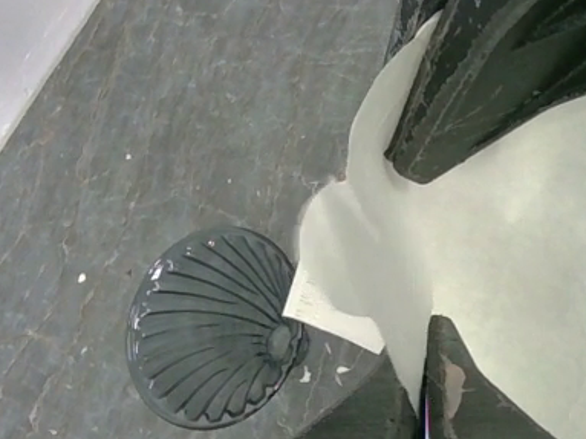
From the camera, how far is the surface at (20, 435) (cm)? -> Somewhere near 51.7cm.
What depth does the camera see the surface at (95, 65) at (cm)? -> It's roughly 59.5cm from the lens.
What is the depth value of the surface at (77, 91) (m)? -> 0.596m, roughly.
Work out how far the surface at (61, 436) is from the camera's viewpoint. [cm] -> It's 49.9cm away.
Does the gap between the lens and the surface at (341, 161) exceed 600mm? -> no
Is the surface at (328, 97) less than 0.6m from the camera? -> yes
